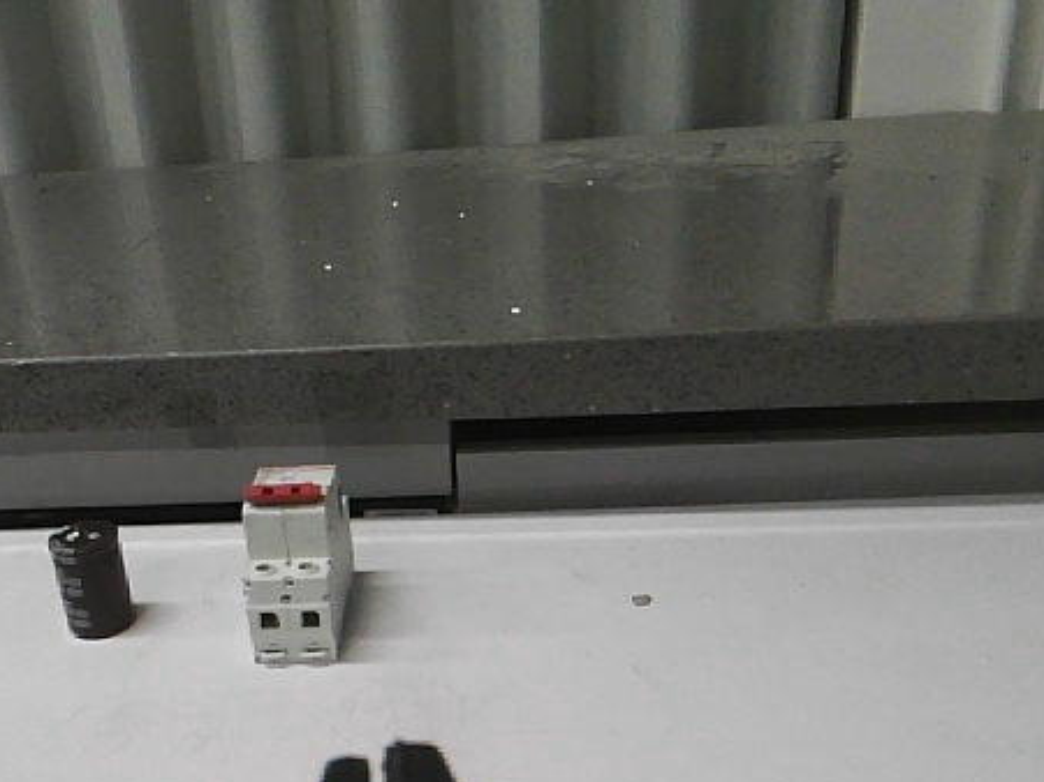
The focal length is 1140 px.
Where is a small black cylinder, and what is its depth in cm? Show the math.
Pixel: (86, 549)
Opposite edges: (80, 524), (103, 637)
Size in the image = √((103 − 80)² + (637 − 524)²) = 115 px
Actual size ≈ 5.1 cm
Depth = focal length × actual size ÷ size in the image = 1140 × 5.1 ÷ 115 = 50.6 cm
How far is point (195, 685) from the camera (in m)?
0.47
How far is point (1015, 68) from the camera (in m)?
1.03
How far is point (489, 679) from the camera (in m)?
0.46
